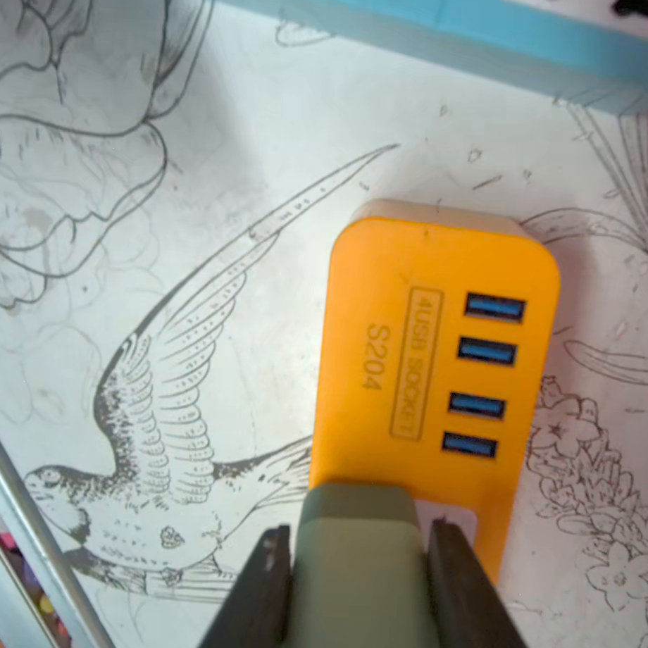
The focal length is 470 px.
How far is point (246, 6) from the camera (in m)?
0.118
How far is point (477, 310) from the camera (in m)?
0.106
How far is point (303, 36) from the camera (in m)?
0.121
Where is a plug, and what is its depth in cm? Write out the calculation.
Pixel: (444, 284)
Opposite edges: (320, 361), (535, 406)
Size in pixels = √((535 − 320)² + (406 − 361)²) = 220 px
Real size ≈ 5.0 cm
Distance = focal length × real size / size in pixels = 470 × 5.0 / 220 = 10.7 cm
